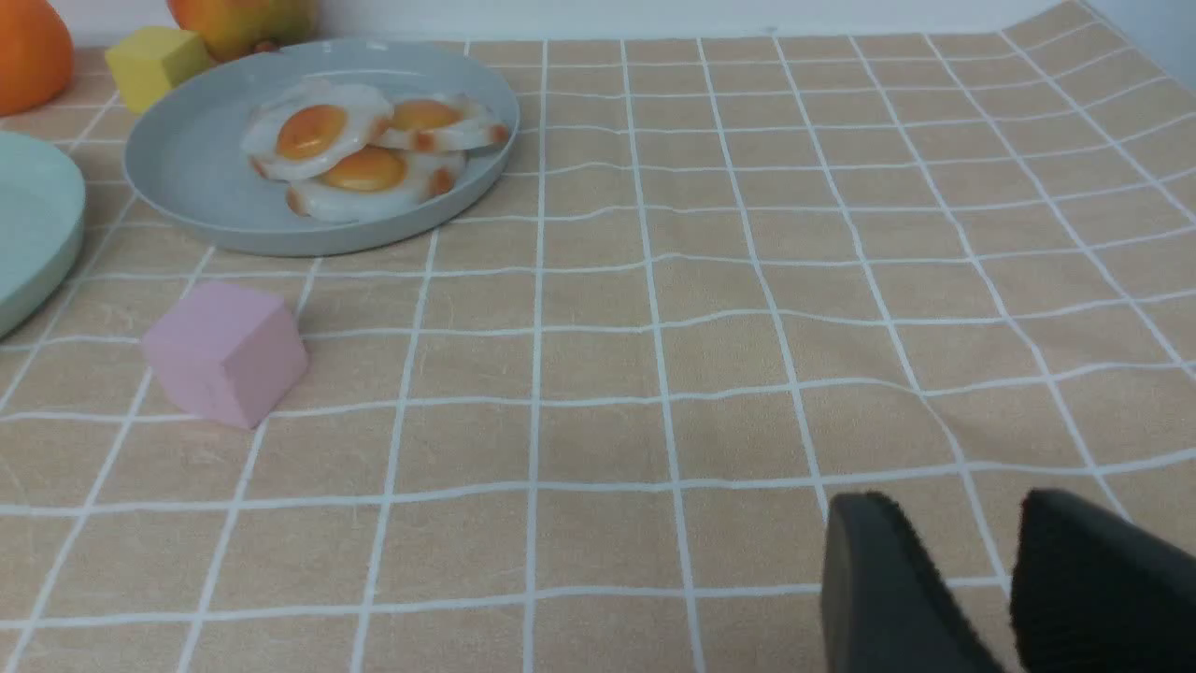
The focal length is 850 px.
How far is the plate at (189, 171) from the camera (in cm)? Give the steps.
Real span ~ 18.6 cm
Edges: (125, 172), (518, 125)
Span in pixels = sqrt((518 - 125)**2 + (172 - 125)**2) = 396 px
Distance = focal length * real span / span in pixels = 850 * 18.6 / 396 = 39.9 cm
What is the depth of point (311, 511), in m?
0.278
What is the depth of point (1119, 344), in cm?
33.8
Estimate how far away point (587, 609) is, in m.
0.253
